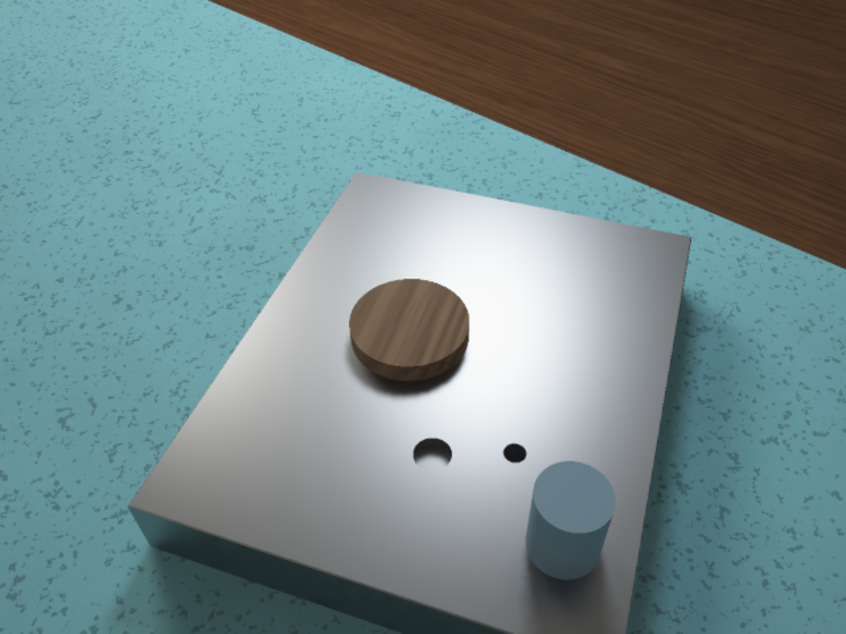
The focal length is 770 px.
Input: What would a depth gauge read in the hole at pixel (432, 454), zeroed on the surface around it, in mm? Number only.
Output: 5
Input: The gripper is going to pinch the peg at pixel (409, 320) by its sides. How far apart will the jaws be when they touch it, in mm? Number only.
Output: 49
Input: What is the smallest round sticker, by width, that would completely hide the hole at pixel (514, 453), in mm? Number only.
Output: 9
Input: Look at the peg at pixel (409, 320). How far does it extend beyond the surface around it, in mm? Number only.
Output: 9
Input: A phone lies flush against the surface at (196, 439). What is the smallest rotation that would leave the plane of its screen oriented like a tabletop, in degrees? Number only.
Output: 0
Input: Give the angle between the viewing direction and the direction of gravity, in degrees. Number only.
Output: 44
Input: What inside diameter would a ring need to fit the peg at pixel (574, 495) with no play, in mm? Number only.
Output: 25
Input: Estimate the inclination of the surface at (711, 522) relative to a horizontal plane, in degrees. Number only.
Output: 0
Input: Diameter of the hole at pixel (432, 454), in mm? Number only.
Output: 14
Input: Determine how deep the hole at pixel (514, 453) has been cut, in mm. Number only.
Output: 8
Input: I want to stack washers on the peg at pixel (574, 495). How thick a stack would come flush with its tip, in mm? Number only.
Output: 30
